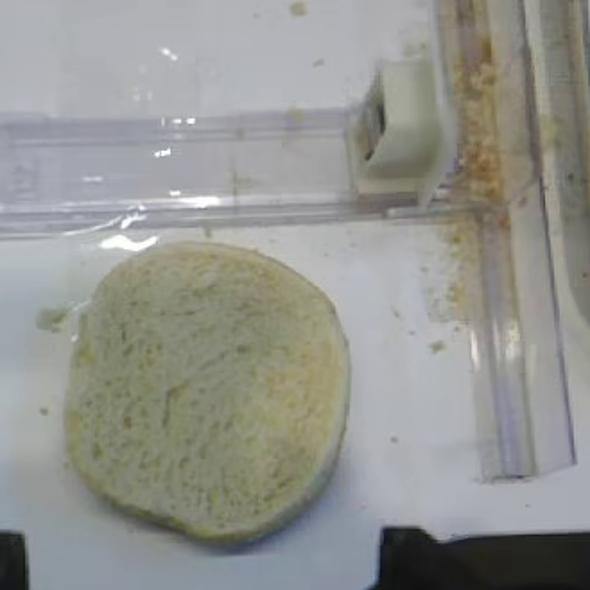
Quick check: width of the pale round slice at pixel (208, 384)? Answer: Approximately 3.2 in
